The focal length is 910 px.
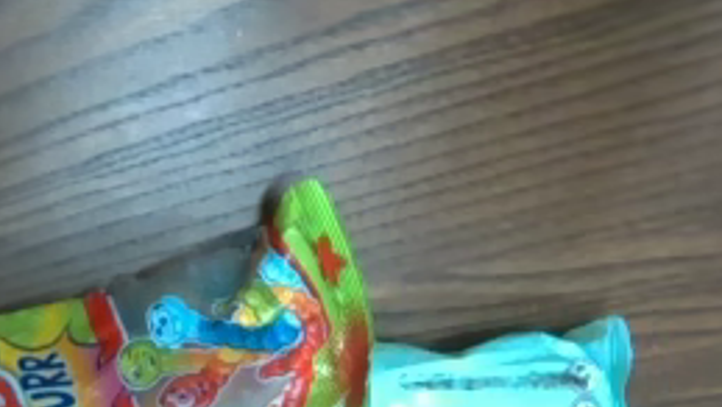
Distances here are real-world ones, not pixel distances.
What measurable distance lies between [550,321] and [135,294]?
168 millimetres

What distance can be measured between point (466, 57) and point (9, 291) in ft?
0.63

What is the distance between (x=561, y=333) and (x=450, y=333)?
0.05 meters

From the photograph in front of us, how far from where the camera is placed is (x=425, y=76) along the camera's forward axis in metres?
0.35

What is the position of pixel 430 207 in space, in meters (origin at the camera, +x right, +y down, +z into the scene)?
(0.025, 0.002, 0.358)

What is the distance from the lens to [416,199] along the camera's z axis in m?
0.36

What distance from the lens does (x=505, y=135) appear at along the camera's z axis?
36.7 cm

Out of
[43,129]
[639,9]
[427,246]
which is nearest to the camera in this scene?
[43,129]

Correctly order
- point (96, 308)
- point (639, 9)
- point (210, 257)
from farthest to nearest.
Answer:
point (639, 9), point (210, 257), point (96, 308)

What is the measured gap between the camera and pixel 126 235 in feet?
1.05

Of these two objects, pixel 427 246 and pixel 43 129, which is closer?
pixel 43 129

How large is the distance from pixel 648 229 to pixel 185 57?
201mm

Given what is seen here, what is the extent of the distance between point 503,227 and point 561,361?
2.22 inches

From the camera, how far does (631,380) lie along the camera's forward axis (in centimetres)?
39.1

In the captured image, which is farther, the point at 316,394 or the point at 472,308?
the point at 472,308

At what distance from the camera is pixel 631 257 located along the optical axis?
1.273 ft

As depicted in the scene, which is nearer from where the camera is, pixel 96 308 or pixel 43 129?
pixel 96 308

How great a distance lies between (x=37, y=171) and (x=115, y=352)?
76 mm

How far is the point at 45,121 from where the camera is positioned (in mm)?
309

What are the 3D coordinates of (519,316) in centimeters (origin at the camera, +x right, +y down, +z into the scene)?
(6.2, 4.6, 37.3)

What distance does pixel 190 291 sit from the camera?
0.32 m

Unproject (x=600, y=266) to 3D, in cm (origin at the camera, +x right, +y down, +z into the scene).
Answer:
(9.5, 2.6, 38.3)

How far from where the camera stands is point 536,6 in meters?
0.37
